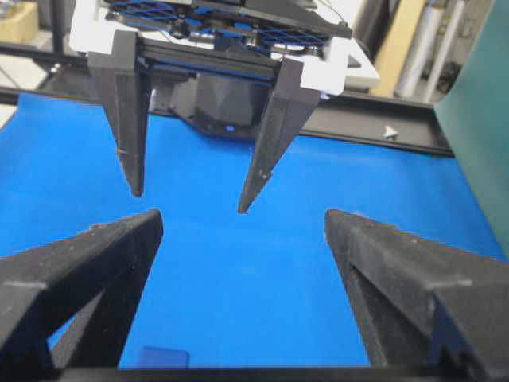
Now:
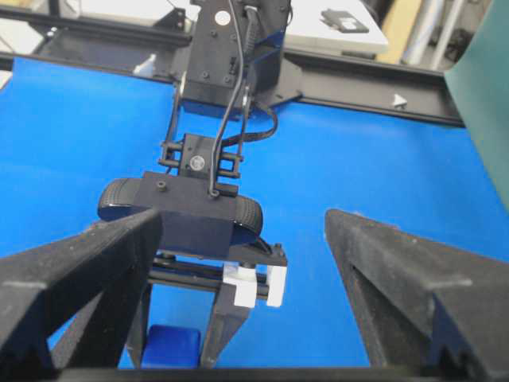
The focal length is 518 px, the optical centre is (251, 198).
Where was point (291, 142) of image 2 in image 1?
[286, 172]
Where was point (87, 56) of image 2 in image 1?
[89, 91]
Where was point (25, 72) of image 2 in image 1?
[30, 106]
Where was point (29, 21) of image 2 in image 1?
[33, 57]
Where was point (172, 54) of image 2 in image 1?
[172, 89]
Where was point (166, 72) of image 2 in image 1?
[166, 106]
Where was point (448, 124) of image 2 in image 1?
[438, 154]
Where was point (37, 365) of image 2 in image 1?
on the gripper
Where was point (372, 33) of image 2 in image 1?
[364, 67]
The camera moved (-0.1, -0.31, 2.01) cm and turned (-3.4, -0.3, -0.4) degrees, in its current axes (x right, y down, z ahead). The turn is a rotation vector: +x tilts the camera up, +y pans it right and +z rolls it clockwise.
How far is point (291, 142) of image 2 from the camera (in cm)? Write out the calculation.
In image 1: (286, 172)
Lens distortion: small
Corrected for the turn = (286, 172) rotated by (3.4, 0.3, 0.4) degrees = (289, 141)
Disparity in x = 289 - 291 = -2 px, too small to triangulate
Depth by eye ≈ 70.6 cm
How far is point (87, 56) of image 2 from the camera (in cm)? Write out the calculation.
In image 1: (89, 91)
Lens distortion: small
Corrected for the turn = (89, 91) rotated by (3.4, 0.3, 0.4) degrees = (91, 58)
Disparity in x = 91 - 87 = 4 px, too small to triangulate
Depth by eye ≈ 80.2 cm
